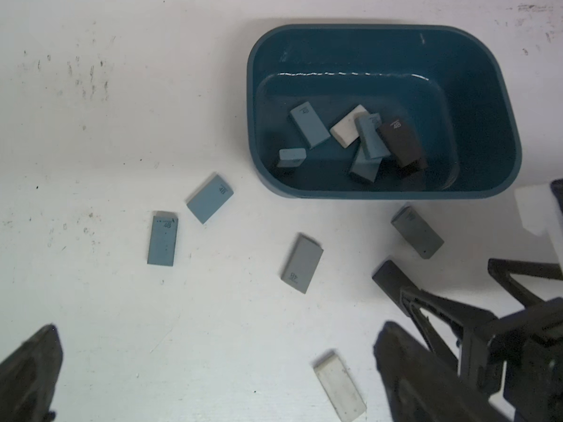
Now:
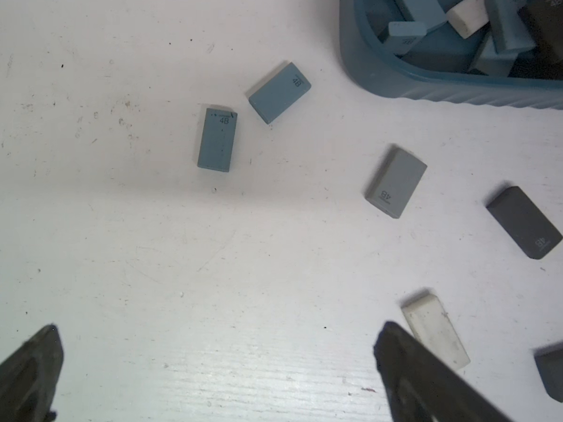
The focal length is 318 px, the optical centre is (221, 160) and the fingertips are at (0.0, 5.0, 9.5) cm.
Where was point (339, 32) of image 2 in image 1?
[250, 151]
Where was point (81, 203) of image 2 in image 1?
[53, 303]
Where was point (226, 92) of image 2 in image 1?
[169, 200]
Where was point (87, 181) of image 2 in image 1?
[57, 283]
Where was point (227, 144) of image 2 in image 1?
[170, 244]
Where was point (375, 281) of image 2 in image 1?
[291, 347]
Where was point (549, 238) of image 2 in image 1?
[421, 303]
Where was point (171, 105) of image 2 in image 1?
[126, 214]
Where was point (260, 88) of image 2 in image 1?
[195, 196]
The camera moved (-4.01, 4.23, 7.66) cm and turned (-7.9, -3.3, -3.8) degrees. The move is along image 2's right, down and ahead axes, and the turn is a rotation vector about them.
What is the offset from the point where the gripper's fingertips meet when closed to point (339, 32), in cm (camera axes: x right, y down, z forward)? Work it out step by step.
Same point in image 1: (250, 151)
Lens distortion: small, but non-square pixels can throw off triangulation
Depth by eye ~ 25.2 cm
Right of the camera ~ 9.4 cm
Down from the camera ~ -9.5 cm
Offset = (right, down, depth) - fingertips = (9.4, -9.5, 25.2) - (0.0, 5.0, 9.5) = (9.4, -14.5, 15.7) cm
Is that point where the fingertips would close? no
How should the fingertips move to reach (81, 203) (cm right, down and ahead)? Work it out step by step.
Same point in image 1: (53, 303)
Lens distortion: small, but non-square pixels can throw off triangulation
Depth by eye ~ 25.0 cm
Right of the camera ~ -11.0 cm
Down from the camera ~ 3.2 cm
Offset = (right, down, depth) - fingertips = (-11.0, 3.2, 25.0) - (0.0, 5.0, 9.5) = (-11.0, -1.8, 15.5) cm
Is that point where the fingertips would close? no
